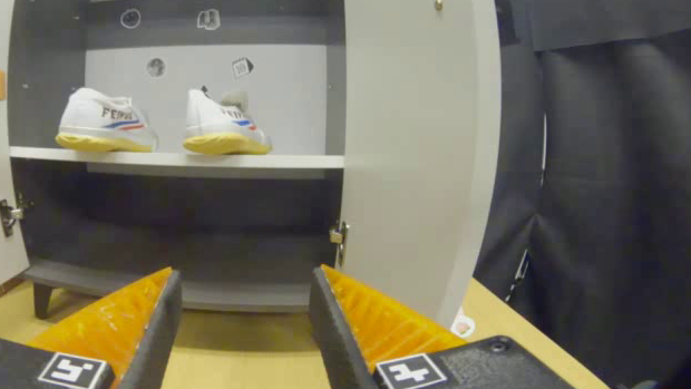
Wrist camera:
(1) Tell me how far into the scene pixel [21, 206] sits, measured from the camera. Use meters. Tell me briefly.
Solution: Maybe 0.352 meters.
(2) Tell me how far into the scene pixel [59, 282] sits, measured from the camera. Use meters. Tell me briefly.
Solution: Maybe 0.359 meters.
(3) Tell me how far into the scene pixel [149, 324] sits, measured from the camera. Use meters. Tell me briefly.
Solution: Maybe 0.098 meters.
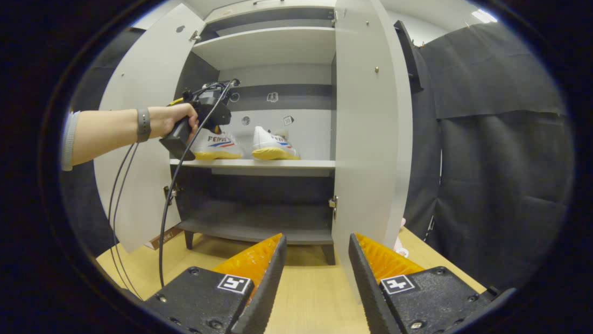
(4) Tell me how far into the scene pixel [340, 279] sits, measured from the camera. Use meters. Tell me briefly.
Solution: Maybe 0.334 meters.
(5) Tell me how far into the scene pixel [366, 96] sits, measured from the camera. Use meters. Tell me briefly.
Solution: Maybe 0.189 meters.
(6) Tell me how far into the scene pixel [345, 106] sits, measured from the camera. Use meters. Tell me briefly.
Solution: Maybe 0.289 meters.
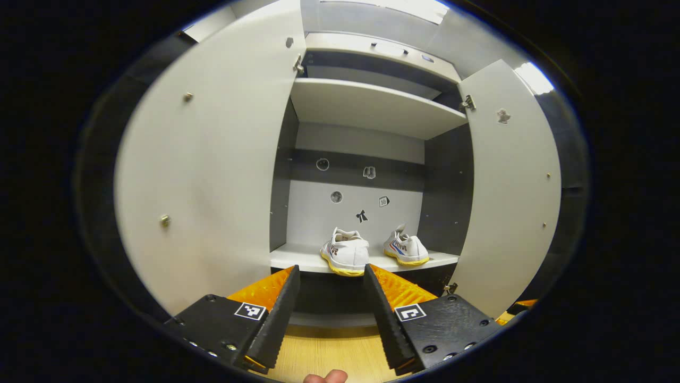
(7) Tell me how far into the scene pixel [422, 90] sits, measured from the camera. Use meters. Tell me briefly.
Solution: Maybe 0.458 meters.
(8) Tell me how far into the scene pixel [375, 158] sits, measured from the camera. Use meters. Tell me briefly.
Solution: Maybe 0.582 meters.
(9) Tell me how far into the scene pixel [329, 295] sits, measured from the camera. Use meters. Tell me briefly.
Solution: Maybe 0.460 meters.
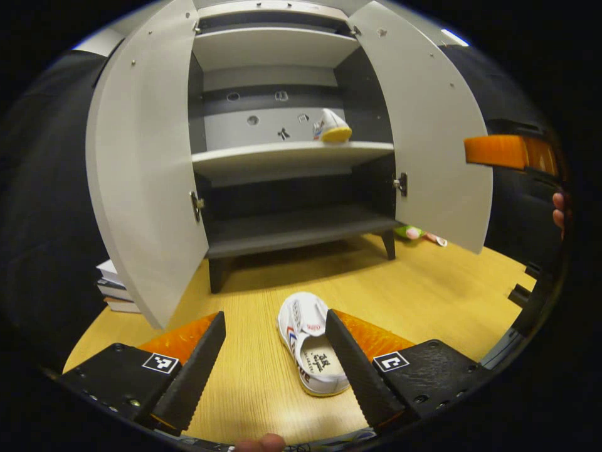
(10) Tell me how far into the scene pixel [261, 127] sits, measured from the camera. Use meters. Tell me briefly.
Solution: Maybe 0.581 meters.
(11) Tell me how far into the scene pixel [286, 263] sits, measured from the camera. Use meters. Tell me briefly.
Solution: Maybe 0.549 meters.
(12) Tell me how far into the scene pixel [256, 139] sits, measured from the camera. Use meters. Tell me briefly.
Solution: Maybe 0.592 meters.
